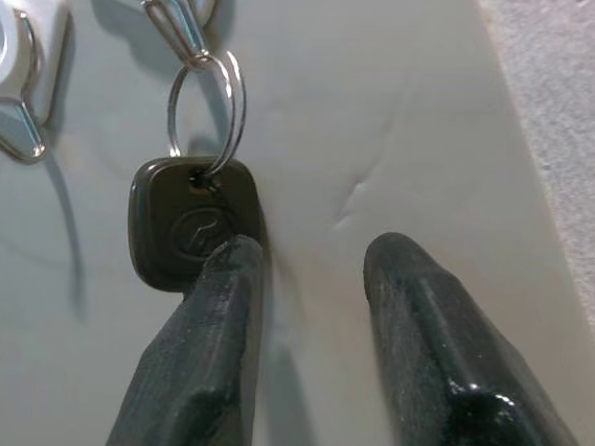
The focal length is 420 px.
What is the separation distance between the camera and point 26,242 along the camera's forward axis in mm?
162

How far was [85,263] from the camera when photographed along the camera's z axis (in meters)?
0.159

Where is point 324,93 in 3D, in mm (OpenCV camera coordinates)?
(7, -33, 114)

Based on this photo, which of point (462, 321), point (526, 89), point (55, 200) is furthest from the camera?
point (55, 200)

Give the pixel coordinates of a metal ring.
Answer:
(206,101)

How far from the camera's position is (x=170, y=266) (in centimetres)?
10.2

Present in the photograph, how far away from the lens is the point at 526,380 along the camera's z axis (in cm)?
6.0

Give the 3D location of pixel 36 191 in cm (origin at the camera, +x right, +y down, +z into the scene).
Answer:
(-9.2, -1.1, 15.2)

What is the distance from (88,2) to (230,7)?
4.8 centimetres

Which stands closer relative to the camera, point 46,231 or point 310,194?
point 310,194

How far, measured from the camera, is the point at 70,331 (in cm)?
16.7

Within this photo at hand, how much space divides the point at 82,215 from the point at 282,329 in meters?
0.083

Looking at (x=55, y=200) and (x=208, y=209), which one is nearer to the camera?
(x=208, y=209)

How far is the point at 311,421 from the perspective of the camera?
12.7 cm

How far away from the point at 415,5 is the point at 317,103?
32 mm

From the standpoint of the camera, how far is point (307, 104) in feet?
0.379

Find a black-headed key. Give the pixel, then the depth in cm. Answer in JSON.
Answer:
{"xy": [196, 234], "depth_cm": 10.7}

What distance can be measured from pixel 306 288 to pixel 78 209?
3.41 inches

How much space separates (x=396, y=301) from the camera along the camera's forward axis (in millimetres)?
81
